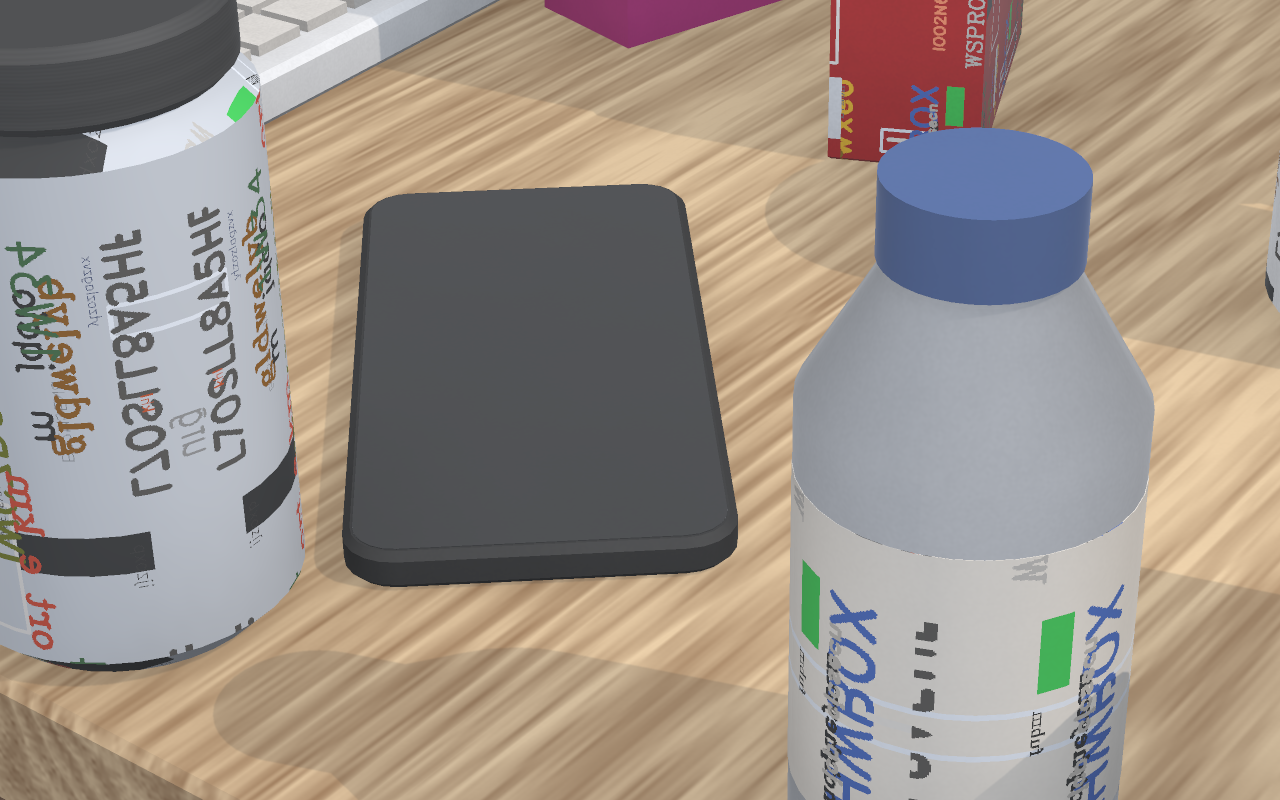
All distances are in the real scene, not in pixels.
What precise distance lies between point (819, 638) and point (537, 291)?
7.72 inches

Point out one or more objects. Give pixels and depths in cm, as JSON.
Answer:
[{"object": "phone", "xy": [533, 391], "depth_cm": 53.5}]

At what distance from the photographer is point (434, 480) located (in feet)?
1.661

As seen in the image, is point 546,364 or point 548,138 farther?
point 548,138

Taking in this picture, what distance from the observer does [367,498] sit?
50.1 cm

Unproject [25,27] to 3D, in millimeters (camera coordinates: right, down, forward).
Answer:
(-97, -59, 414)

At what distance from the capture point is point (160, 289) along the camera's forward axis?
1.406 feet

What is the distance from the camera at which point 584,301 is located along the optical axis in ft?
1.864

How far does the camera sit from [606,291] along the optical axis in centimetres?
57.2

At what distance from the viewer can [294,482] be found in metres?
0.477

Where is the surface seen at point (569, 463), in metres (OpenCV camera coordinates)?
(-0.014, 0.012, 0.511)

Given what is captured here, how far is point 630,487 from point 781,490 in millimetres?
33

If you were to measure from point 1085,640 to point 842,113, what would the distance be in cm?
27.8

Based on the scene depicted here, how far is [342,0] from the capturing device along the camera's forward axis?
27.60 inches

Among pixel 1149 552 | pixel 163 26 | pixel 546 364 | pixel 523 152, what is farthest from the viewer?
pixel 523 152

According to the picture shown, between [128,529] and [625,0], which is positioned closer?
[128,529]

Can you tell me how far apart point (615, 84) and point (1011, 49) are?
0.104 meters

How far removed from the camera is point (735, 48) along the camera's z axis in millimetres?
708
